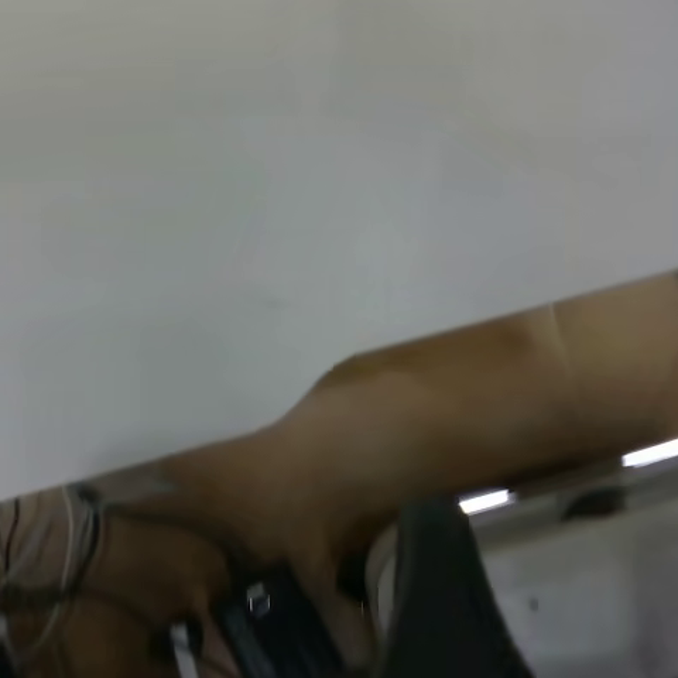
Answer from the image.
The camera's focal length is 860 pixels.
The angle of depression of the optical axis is 84°.
